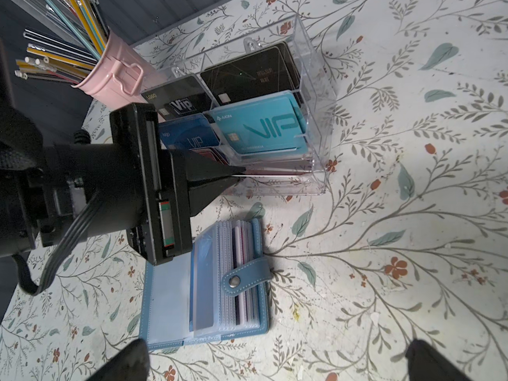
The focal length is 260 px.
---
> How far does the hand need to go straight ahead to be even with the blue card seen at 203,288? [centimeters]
13.3
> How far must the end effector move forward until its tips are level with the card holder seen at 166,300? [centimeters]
15.3
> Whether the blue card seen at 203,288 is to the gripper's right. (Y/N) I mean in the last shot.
N
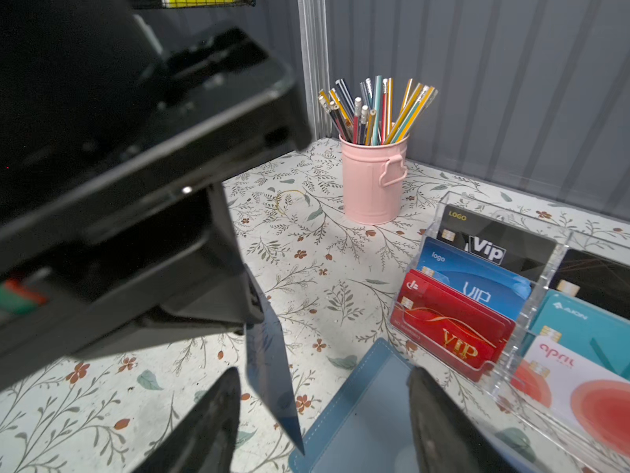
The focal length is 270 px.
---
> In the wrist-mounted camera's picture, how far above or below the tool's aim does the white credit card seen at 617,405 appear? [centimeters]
down 8.5
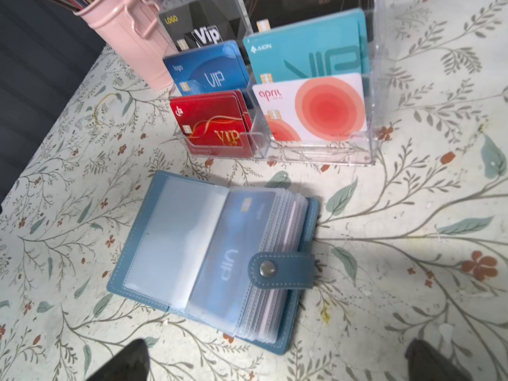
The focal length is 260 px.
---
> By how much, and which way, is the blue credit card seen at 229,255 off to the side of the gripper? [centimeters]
left 3.4
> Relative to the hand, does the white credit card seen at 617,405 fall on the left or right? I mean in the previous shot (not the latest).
right
